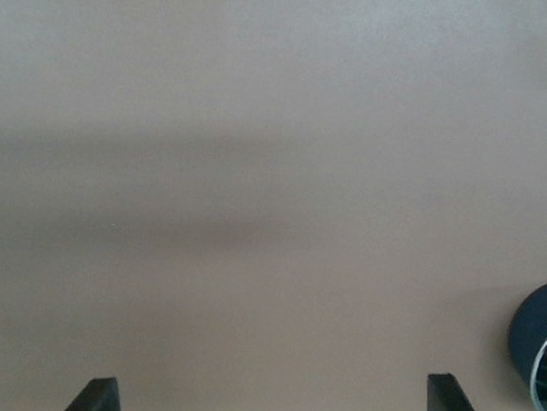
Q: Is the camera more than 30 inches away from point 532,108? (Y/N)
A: N
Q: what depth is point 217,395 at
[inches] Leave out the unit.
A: 26.6
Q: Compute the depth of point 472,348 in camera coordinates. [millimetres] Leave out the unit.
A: 636
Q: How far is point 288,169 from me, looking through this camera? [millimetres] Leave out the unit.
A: 588
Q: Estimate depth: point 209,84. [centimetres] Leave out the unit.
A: 56.8
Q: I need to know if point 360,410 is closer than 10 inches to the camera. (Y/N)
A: N
